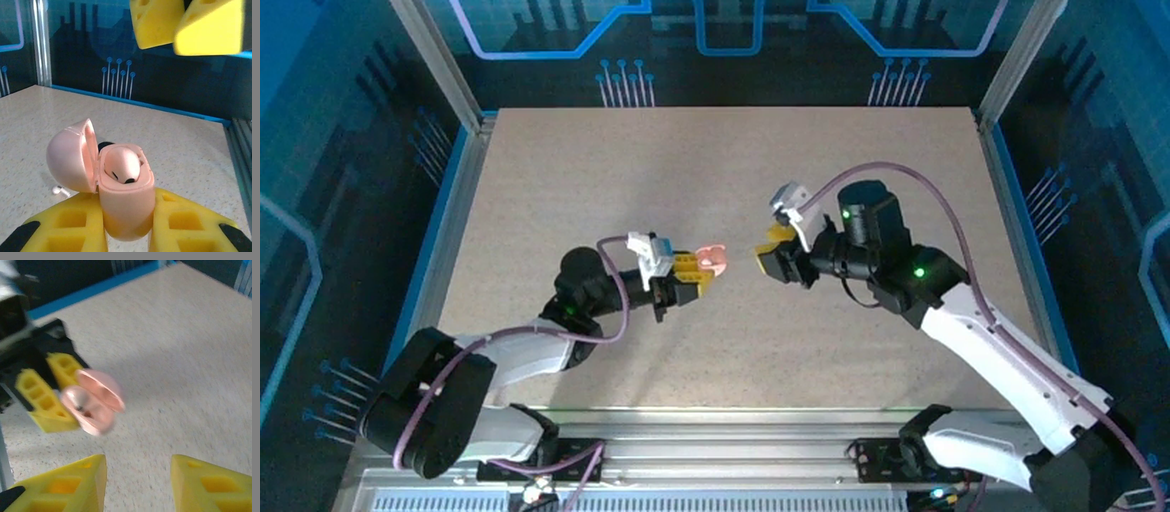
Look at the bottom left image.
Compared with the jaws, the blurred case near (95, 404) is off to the left.
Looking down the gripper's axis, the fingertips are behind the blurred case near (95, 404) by 0.073 m.
